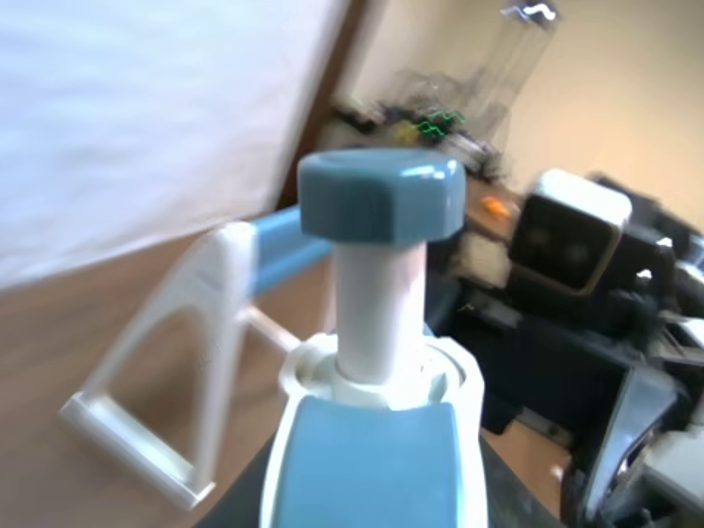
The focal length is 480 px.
I'm checking: pixel x=204, y=207 further than 40 cm from the camera?
Answer:
Yep.
How do pixel x=55, y=302 and pixel x=320, y=299 compare, which is closer to the camera?
Answer:
Pixel x=55, y=302.
Distance of pixel x=496, y=96 from camera < 200 cm?
Answer:
Nope.
If I'm looking through this camera, how far away is pixel x=145, y=189?
Answer:
Approx. 75.3 cm.
How much further from the lens than pixel x=79, y=191 is pixel x=251, y=213?
Answer:
Approx. 52.3 cm.
